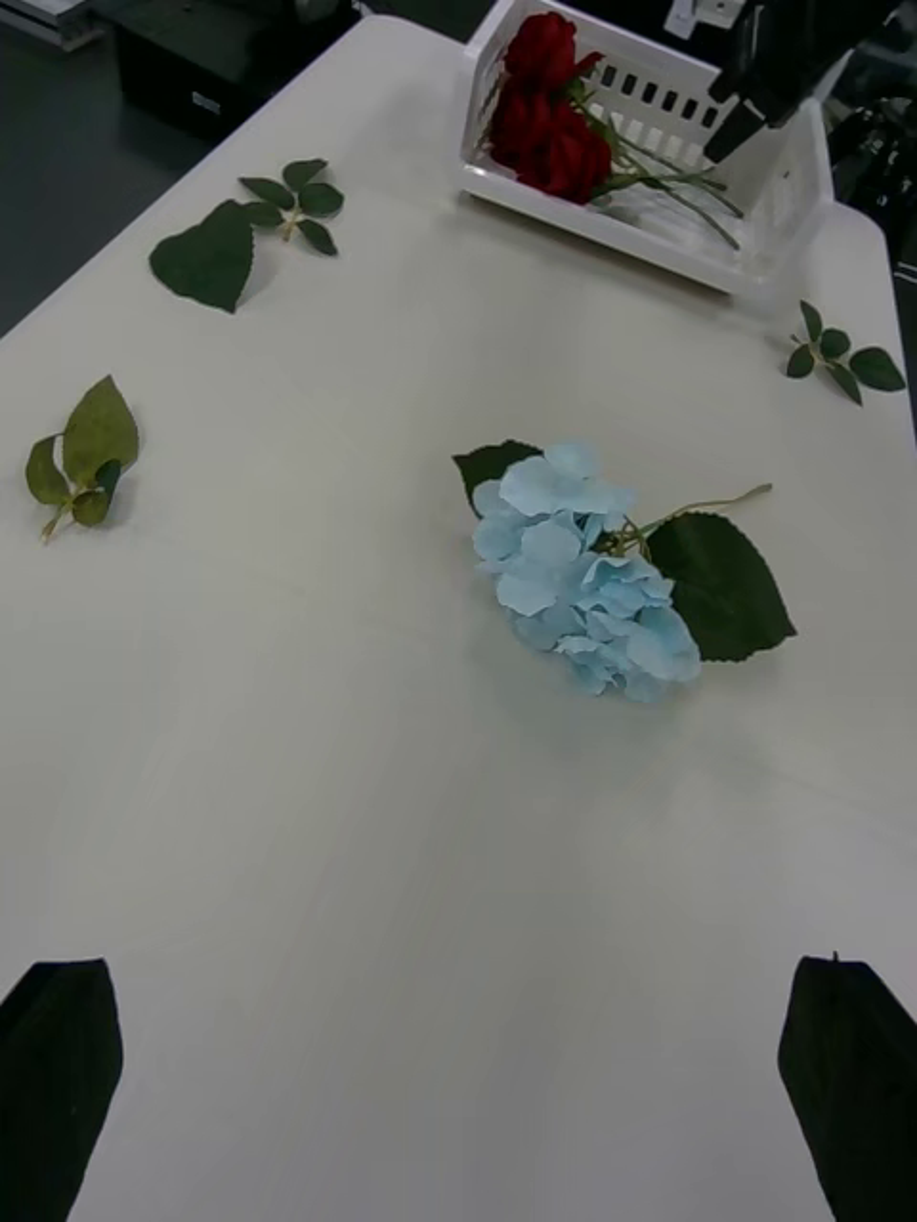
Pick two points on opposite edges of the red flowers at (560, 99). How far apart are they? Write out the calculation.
True size: about 14.6 cm
Edges: (540, 190), (574, 37)
Size in pixels = sqrt((574 - 540)^2 + (190 - 37)^2) = 157 px
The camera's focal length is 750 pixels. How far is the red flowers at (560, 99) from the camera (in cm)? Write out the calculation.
Depth = focal length * true size / size in pixels = 750 * 14.6 / 157 = 69.7 cm
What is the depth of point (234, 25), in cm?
206.0
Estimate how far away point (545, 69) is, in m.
0.728
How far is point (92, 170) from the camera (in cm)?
193.6
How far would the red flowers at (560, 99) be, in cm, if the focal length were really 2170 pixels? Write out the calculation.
Depth = focal length * true size / size in pixels = 2170 * 14.6 / 157 = 201.8 cm
